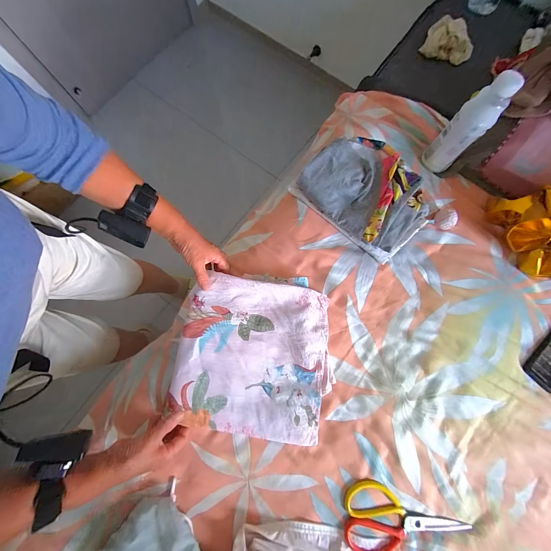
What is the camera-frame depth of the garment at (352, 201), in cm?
50.7
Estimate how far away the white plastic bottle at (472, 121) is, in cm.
48.2
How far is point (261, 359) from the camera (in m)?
0.439
